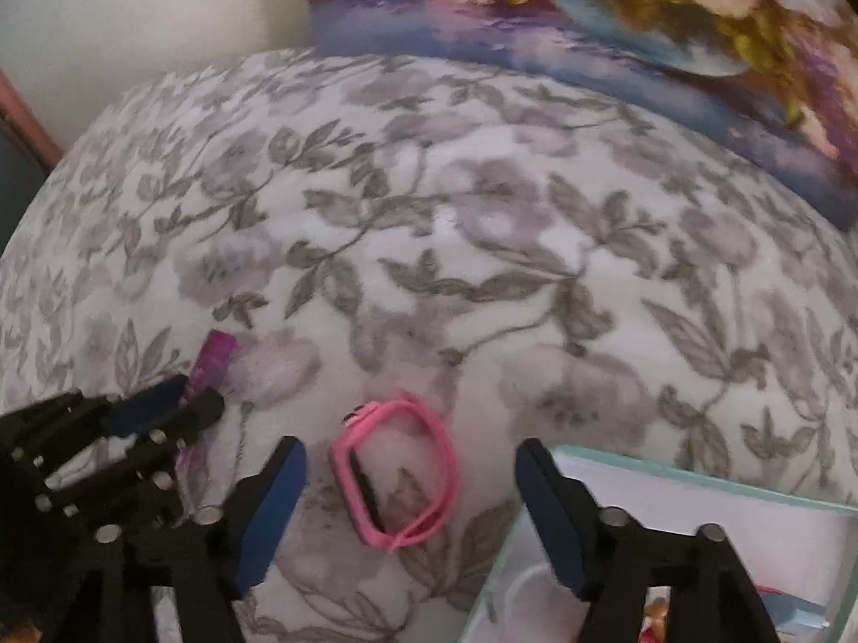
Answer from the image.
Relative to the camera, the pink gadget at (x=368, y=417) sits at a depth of 15 centimeters.
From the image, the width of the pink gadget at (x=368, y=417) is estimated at 5 centimeters.
